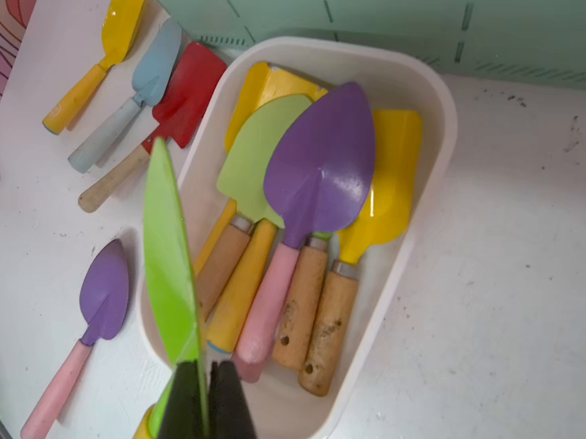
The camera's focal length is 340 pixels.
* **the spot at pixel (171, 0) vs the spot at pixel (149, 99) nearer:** the spot at pixel (171, 0)
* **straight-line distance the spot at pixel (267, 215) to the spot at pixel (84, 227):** 9.7in
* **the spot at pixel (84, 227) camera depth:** 14.5in
